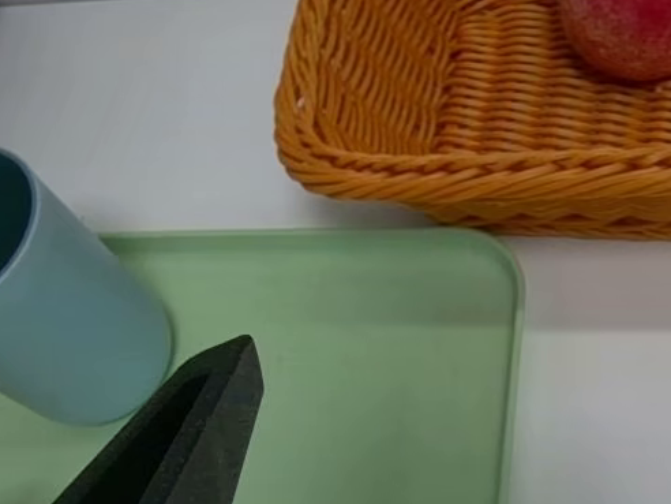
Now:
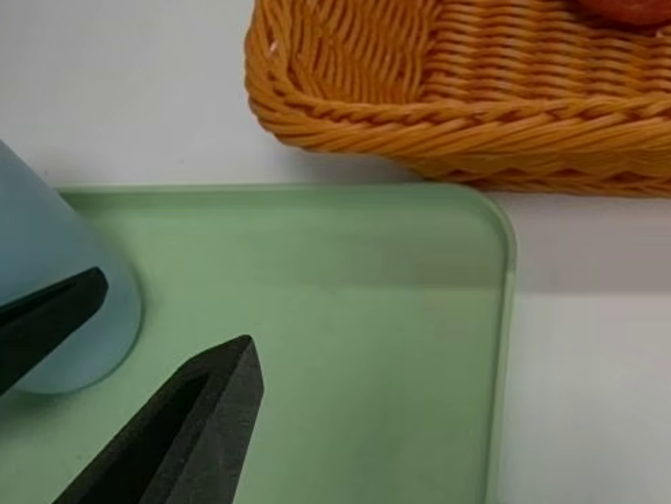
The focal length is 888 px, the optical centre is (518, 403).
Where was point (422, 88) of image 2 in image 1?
[436, 139]
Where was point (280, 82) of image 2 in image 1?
[306, 135]
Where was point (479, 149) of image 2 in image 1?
[490, 196]
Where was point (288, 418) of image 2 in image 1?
[309, 448]
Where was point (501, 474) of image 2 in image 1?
[511, 501]
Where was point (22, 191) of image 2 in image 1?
[67, 237]
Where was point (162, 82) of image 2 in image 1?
[193, 135]
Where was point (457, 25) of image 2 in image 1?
[469, 81]
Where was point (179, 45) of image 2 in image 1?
[208, 101]
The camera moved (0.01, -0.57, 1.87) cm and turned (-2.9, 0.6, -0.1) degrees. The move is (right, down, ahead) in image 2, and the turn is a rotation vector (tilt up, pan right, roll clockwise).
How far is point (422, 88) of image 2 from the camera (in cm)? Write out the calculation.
Match in image 1: (436, 139)
Lens distortion: small
With the camera's turn undone = (436, 139) rotated by (2.9, -0.6, 0.1) degrees = (426, 89)
Parallax in x = 426 - 422 = 4 px, too small to triangulate
Estimated depth ≈ 38.0 cm
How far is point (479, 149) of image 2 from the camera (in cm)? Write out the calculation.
Match in image 1: (490, 196)
Lens distortion: small
With the camera's turn undone = (490, 196) rotated by (2.9, -0.6, 0.1) degrees = (481, 148)
Parallax in x = 481 - 479 = 2 px, too small to triangulate
Estimated depth ≈ 28.5 cm
